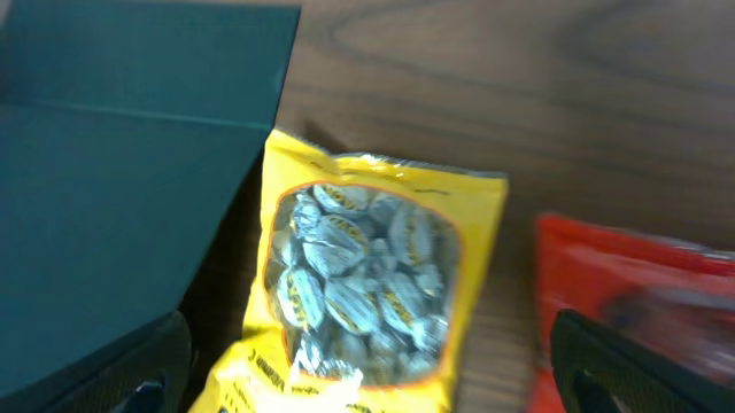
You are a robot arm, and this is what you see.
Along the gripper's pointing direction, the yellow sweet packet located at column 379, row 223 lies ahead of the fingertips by 7 centimetres.
